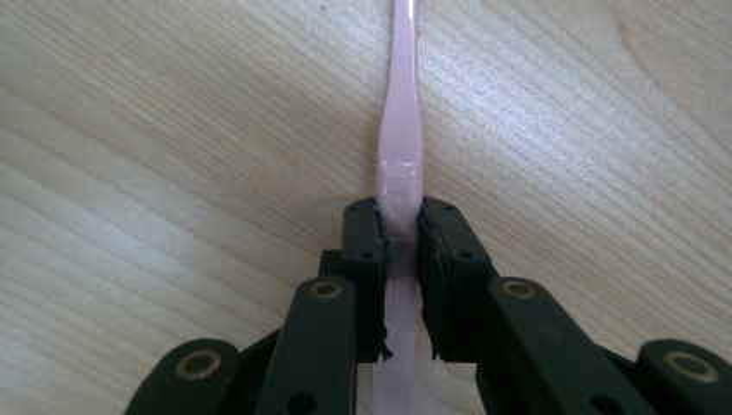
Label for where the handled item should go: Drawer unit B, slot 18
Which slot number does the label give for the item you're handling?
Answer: Slot 18
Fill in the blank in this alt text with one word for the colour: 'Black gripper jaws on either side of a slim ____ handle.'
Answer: Pink
Can you tell how far the spot at pixel <536, 163> is from the camera? Roughly is fine. Say it as you would aloud.
Answer: eleven centimetres
Measured from the camera, is the pink toothbrush near <397, 130> farther than the spot at pixel <104, 191>?
Answer: no
How distant is the spot at pixel <522, 313> from the spot at pixel <536, 163>? Roughly is fine. Say it as you would aloud.
Answer: six centimetres
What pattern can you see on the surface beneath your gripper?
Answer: It has a pale wood grain with fine streaks running across it.
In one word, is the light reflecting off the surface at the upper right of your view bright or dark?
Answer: Bright
Estimate, in the real 3D scene, the distance from the spot at pixel <87, 199> to the pink toothbrush near <397, 130>. Roughly is fine. Say it as you would aloud.
Answer: ten centimetres
